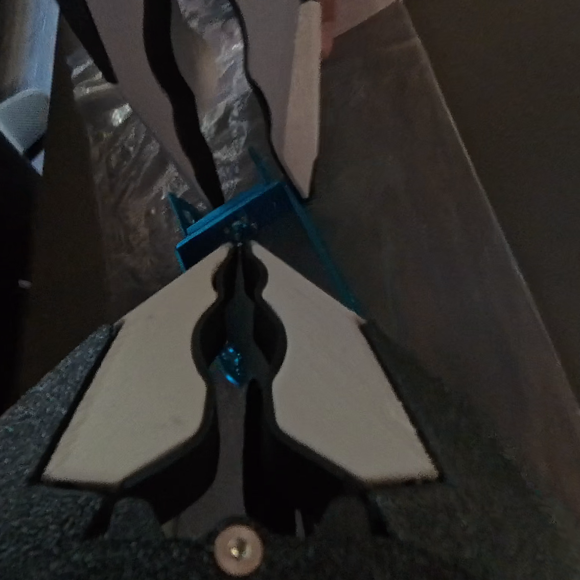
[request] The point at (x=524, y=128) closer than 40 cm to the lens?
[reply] yep
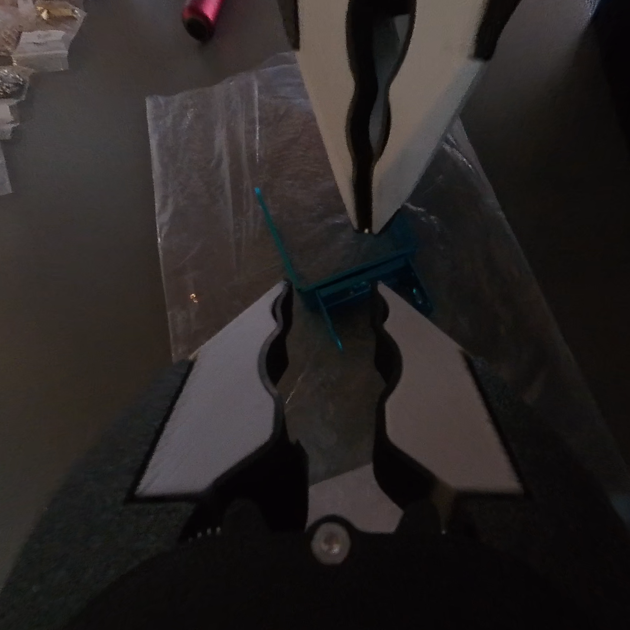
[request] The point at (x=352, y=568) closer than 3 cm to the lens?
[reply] nope
